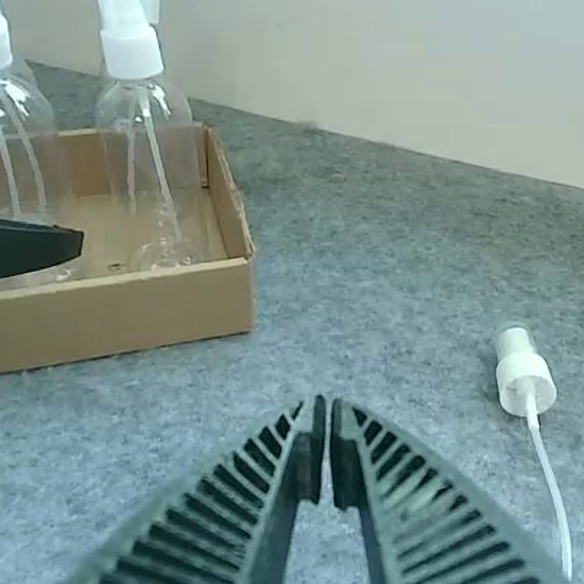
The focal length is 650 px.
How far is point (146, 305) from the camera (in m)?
0.273
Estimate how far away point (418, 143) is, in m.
0.460
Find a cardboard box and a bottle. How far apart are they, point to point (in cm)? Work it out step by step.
Cardboard box: pixel (101, 314), depth ≈ 26.8 cm
Bottle: pixel (146, 127), depth ≈ 28.3 cm
Difference in the image plane ≈ 8.1 cm
Depth difference = 28.3 - 26.8 = 1.5 cm
Straight-line distance = sqrt(difference in the image plane^2 + depth difference^2) = sqrt(8.1^2 + 1.5^2) = 8.2 cm
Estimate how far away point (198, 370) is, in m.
0.280
